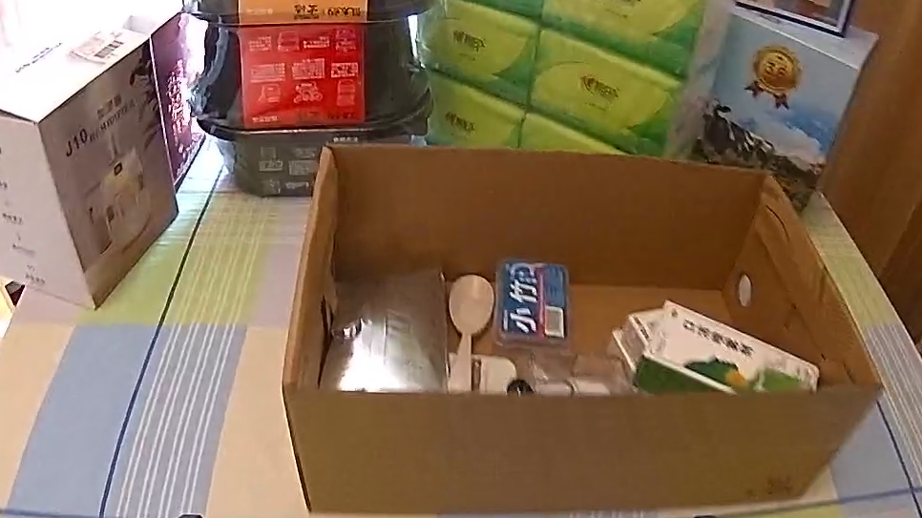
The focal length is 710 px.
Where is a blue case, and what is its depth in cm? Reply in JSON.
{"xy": [532, 314], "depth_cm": 50.3}
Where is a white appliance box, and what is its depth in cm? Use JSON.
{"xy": [67, 172], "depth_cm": 43.5}
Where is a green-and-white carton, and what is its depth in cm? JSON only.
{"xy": [725, 363], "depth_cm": 41.9}
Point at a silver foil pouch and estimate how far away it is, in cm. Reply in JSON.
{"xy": [382, 339], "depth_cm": 45.7}
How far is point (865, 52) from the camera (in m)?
0.510
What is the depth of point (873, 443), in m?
0.494
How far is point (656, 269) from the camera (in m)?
0.551
